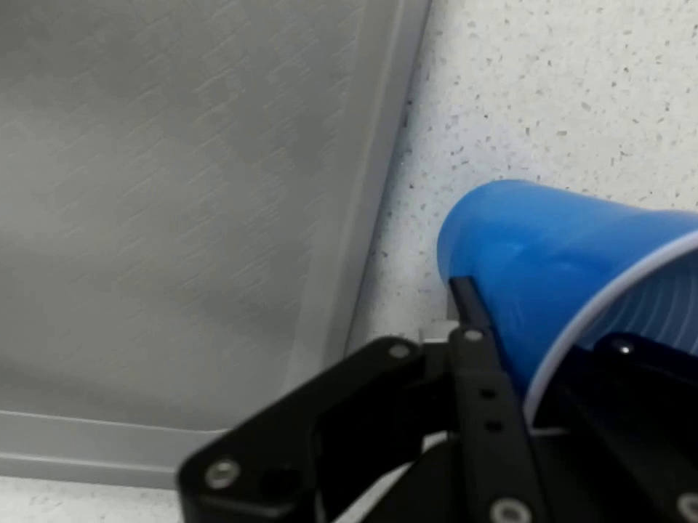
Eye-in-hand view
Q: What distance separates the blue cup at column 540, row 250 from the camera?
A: 131 mm.
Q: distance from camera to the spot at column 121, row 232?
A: 209 mm.
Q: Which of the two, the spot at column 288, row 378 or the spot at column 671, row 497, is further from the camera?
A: The spot at column 288, row 378.
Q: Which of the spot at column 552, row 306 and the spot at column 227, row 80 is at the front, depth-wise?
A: The spot at column 552, row 306.
